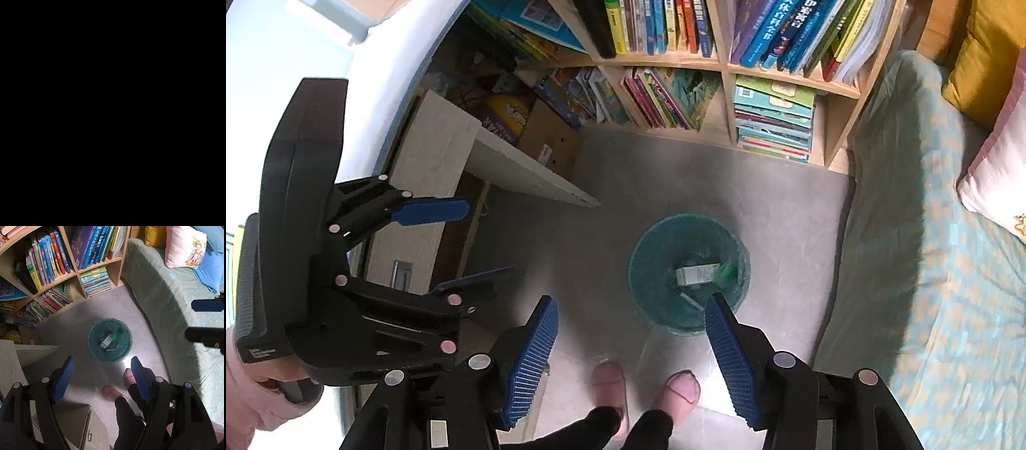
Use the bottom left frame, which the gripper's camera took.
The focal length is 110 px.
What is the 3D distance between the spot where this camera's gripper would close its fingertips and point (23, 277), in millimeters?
509

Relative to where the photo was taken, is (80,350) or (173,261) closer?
(173,261)

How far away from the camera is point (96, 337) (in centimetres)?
71.1

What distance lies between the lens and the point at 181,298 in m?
0.43

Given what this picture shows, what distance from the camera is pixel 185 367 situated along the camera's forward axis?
0.57 meters

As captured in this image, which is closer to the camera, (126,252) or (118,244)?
(118,244)

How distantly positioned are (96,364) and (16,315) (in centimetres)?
72.5

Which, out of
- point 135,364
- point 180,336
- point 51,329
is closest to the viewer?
point 135,364

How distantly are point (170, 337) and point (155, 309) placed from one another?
21.7 cm

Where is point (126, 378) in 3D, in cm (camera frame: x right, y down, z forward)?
(12.1, 32.5, 80.5)

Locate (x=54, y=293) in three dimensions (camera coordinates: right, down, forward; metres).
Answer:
(-0.381, -0.293, 0.590)

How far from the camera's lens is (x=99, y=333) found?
2.374 ft

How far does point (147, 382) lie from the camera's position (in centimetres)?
7.6

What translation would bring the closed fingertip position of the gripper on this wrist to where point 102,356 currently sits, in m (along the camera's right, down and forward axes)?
(-0.047, 0.083, 0.502)

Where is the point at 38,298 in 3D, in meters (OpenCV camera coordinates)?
(-0.439, -0.238, 0.499)

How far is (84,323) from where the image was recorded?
0.83m

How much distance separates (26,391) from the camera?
0.176 feet

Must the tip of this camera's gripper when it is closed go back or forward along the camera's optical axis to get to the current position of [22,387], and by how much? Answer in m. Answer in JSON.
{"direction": "back", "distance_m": 0.079}

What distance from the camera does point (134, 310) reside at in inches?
34.48

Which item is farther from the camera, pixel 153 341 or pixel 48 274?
pixel 153 341

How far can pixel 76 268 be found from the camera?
43.2cm

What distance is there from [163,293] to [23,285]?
74.3 centimetres

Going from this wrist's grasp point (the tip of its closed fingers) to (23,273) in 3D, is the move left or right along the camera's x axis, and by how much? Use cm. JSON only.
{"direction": "left", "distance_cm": 36.7}

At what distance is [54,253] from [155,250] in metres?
0.56

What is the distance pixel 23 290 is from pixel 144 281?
715 millimetres

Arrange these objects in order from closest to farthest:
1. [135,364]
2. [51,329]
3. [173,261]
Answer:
[135,364]
[173,261]
[51,329]

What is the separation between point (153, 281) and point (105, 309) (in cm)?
45.5
